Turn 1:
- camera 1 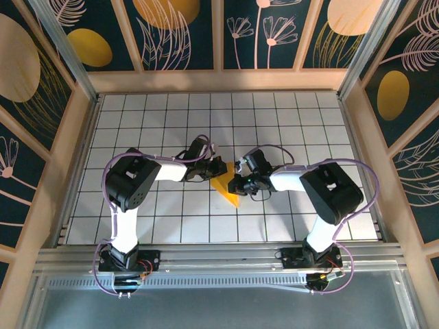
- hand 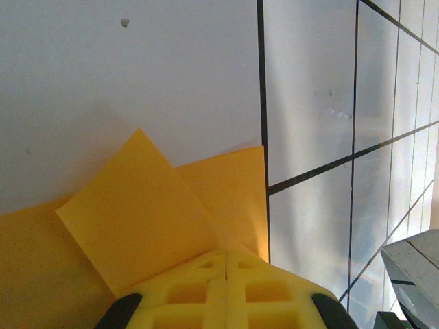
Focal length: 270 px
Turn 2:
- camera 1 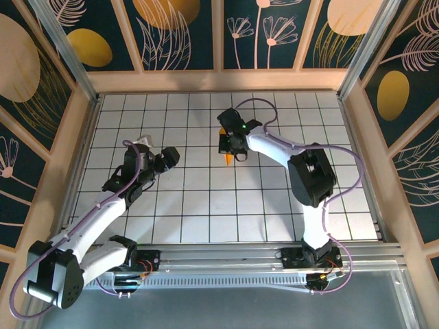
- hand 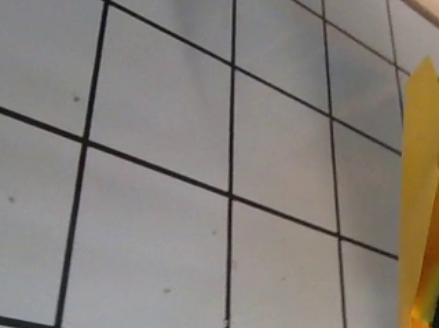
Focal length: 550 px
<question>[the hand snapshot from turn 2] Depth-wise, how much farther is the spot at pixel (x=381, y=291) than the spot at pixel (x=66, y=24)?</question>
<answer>96 millimetres</answer>
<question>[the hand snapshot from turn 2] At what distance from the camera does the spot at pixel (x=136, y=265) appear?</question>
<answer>276 millimetres</answer>
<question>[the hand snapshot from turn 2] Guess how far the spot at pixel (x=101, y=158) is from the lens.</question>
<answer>286 millimetres</answer>
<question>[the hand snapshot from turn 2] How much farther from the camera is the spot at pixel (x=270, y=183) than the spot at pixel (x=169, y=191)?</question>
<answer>58 millimetres</answer>
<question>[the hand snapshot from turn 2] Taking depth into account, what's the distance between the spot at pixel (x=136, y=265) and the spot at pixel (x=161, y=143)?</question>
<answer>77 millimetres</answer>
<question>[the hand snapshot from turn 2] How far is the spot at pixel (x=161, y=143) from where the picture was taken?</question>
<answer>318 millimetres</answer>
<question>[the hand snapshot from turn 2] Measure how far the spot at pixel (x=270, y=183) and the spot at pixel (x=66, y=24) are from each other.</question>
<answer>163 millimetres</answer>
